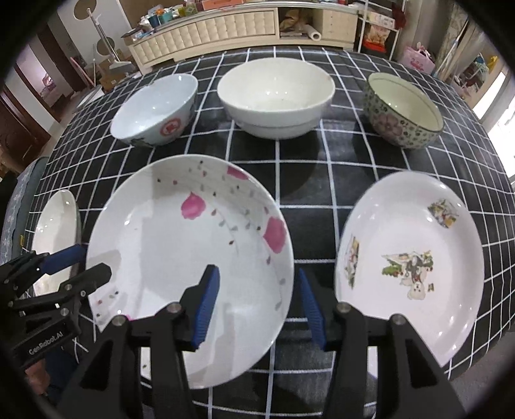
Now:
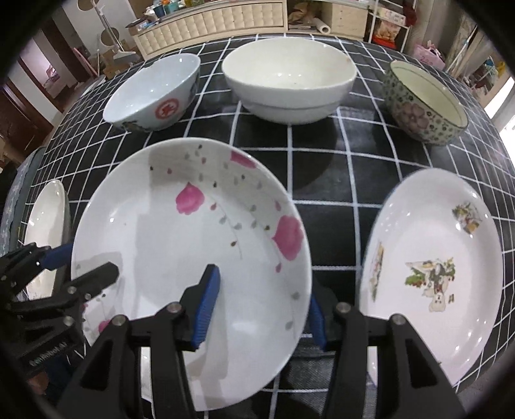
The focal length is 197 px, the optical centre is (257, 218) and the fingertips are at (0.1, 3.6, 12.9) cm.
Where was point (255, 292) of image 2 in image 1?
[249, 281]
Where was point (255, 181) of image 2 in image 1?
[248, 190]
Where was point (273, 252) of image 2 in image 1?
[264, 248]
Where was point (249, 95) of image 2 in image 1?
[241, 117]
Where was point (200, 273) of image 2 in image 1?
[200, 273]
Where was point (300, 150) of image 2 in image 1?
[286, 161]
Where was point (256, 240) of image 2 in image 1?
[250, 239]
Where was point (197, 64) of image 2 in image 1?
[195, 85]
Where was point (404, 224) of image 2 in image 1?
[380, 221]
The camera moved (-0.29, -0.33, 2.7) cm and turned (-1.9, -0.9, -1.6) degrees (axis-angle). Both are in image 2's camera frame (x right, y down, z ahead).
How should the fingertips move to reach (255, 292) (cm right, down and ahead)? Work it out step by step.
In image 1: (249, 281)
Lens distortion: small
With the camera's turn undone = (249, 281) rotated by (1.9, 0.9, 1.6) degrees = (251, 274)
Shift in y = 274 − 292 = -18 px
Pixels from centre = 274 − 218 = 56 px
Depth = (focal length × move down − pixels from centre × move ahead) / shift = (197 × (-0.33) − 56 × 2.7) / (-18) = (-65.01 − 151.2) / (-18) = -216.21 / (-18) = 12.0 cm
Right of the camera ≈ -0.1 cm
Down from the camera ≈ 4.7 cm
Offset = (right, down, depth) − fingertips = (-0.1, 4.7, 12.0) − (0.1, 3.6, 12.9) = (-0.2, 1.1, -0.9) cm
Between the fingers? yes
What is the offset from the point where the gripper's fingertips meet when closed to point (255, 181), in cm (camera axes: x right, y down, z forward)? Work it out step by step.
In image 1: (248, 190)
Lens distortion: small
With the camera's turn undone = (248, 190) rotated by (1.9, 0.9, 1.6) degrees = (252, 183)
Shift in x = 252 − 255 = -3 px, too small to triangulate
Depth ≈ 11.8 cm
Right of the camera = (x − centre x) × depth / focal length = (255 − 257) × 11.8 / 197 = -0.1 cm
Down from the camera = (y − centre y) × depth / focal length = (181 − 218) × 11.8 / 197 = -2.2 cm
Offset = (right, down, depth) − fingertips = (-0.1, -2.2, 11.8) − (0.1, 3.6, 12.9) = (-0.2, -5.8, -1.1) cm
Between the fingers? no
